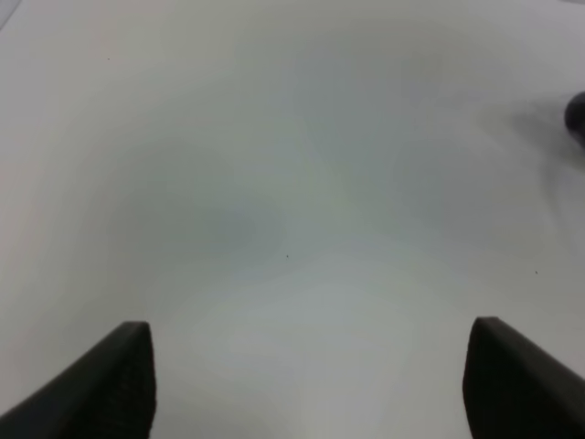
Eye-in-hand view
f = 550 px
1. What depth would a depth sensor at the camera report for pixel [329, 273], in mm?
approximately 389 mm
2. Who's closer to the camera, pixel [528, 49] or pixel [167, 92]?
pixel [167, 92]
3. camera to pixel [246, 247] distance pls
Measure in mm.
approximately 395 mm
4. Depth to pixel [321, 258], please. Measure in mm.
approximately 396 mm
5. Not the pixel distance, the real one: how far is pixel [371, 126] from pixel [246, 247], in mm?
approximately 170 mm
6. Report the point-to-point distance between pixel [329, 273] and pixel [321, 258]. Measure in mm.
approximately 13 mm
